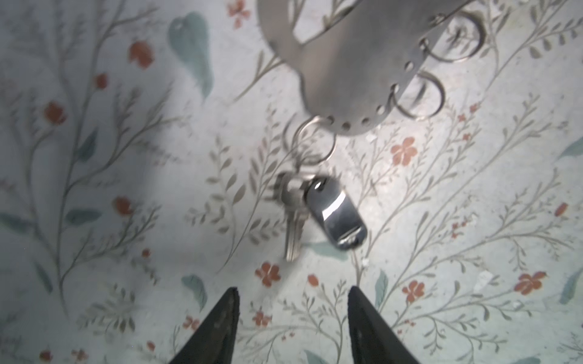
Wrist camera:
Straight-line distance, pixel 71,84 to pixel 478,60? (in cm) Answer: about 20cm
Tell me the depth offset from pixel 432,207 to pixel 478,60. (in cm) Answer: about -2cm
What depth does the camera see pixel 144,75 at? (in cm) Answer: about 10cm
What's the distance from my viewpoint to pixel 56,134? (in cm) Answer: about 11cm
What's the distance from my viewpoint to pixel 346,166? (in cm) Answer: about 11cm
